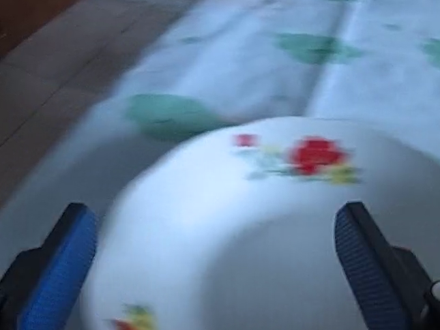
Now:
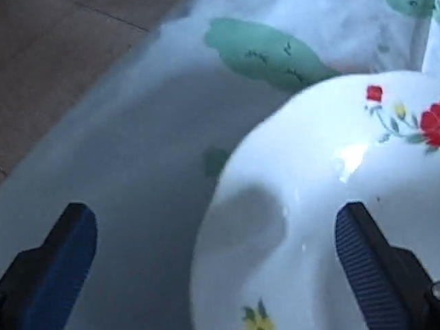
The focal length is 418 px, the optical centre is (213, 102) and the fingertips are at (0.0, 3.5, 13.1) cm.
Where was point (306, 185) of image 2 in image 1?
[184, 220]
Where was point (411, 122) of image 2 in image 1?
[283, 158]
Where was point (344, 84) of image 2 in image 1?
[216, 136]
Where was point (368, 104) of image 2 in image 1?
[238, 150]
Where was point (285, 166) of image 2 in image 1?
[163, 206]
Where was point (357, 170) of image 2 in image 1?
[231, 204]
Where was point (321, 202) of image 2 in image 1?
[199, 231]
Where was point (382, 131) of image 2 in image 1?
[253, 169]
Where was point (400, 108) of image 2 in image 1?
[270, 148]
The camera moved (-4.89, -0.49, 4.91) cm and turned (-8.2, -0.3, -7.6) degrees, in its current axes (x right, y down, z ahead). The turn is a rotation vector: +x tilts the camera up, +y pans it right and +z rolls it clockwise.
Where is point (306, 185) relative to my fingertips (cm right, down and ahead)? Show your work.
Match in image 1: (184, 220)
Lens distortion: small
Without the rotation = (184, 220) rotated by (8.2, 0.3, 7.6) degrees = (176, 153)
Parallax in x = 176 - 306 = -130 px
Pixels from centre = 176 - 213 = -37 px
Depth = (focal length * move right - pixels from centre * move ahead) / parallax = (418 * (-4.89) - (-37) * 4.91) / (-130) = (-2044.02 - (-181.67)) / (-130) = -1862.35 / (-130) = 14.3 cm
Right of the camera ~ 3.3 cm
Down from the camera ~ 3.0 cm
Offset = (right, down, depth) - fingertips = (3.3, 3.0, 14.3) - (0.0, 3.5, 13.1) = (3.3, -0.5, 1.2) cm
Between the fingers? maybe
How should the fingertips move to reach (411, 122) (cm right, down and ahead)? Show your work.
Match in image 1: (283, 158)
Lens distortion: too large to triangulate
Depth ~ 16.0 cm
Right of the camera ~ 8.2 cm
Down from the camera ~ 0.8 cm
Offset = (right, down, depth) - fingertips = (8.2, 0.8, 16.0) - (0.0, 3.5, 13.1) = (8.2, -2.7, 2.9) cm
Between the fingers? no
